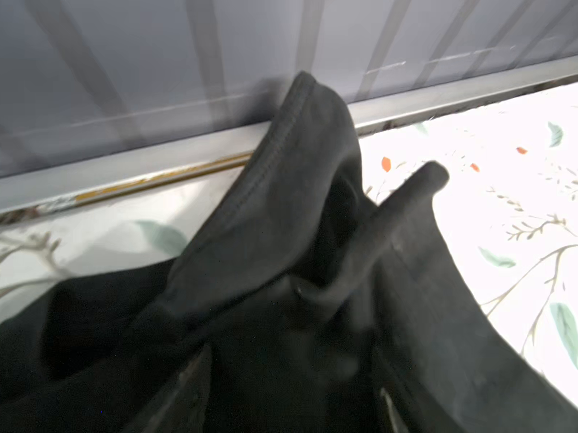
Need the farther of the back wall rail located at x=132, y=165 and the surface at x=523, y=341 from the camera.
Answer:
back wall rail located at x=132, y=165
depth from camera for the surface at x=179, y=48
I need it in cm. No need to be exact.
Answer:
12
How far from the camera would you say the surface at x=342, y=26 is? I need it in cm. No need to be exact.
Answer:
14
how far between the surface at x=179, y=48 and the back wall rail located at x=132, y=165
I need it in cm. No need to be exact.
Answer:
7
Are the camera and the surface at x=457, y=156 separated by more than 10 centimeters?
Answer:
yes
